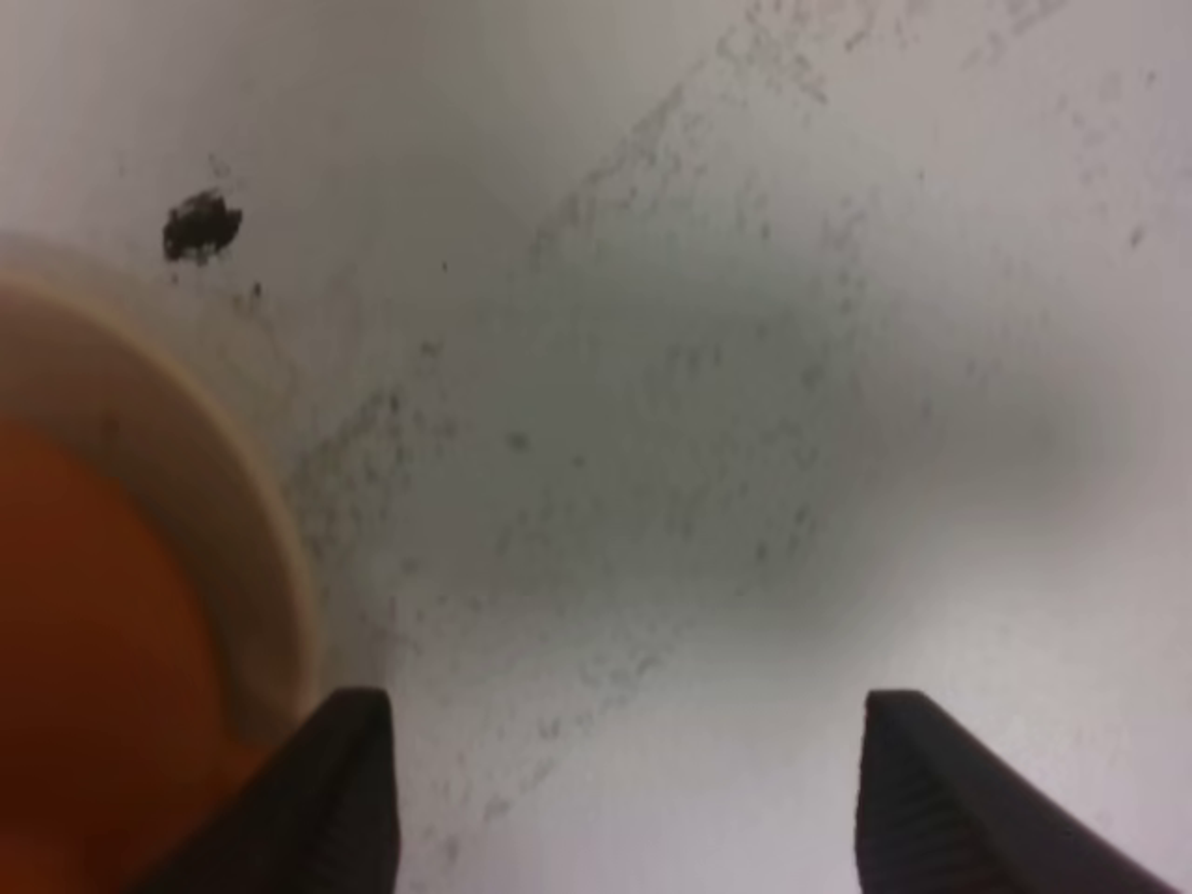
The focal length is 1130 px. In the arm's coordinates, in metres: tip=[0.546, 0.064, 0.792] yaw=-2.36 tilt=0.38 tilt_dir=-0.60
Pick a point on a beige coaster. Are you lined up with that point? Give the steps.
Beige coaster: at (254, 520)
Going straight down, the gripper lands at: (649, 638)
Error right in the picture ≈ -0.062 m
Error up in the picture ≈ 0.018 m
Picture right, in the arm's axes = (cos(yaw), sin(yaw)) = (cos(-2.36), sin(-2.36)) = (-0.710, -0.704)
Picture up, in the arm's axes = (-sin(yaw), cos(yaw)) = (0.704, -0.710)
Move = error right × picture right + error up × picture up = -0.062 × (-0.710, -0.704) + 0.018 × (0.704, -0.710) = (0.057, 0.031) m
New position = tip + move = (0.546, 0.064) + (0.057, 0.031) = (0.603, 0.095) m
Distance to move = √(0.057² + 0.031²) = 0.065 m
Lined up (within 0.02 m)? 0.065 ≥ 0.02, so no
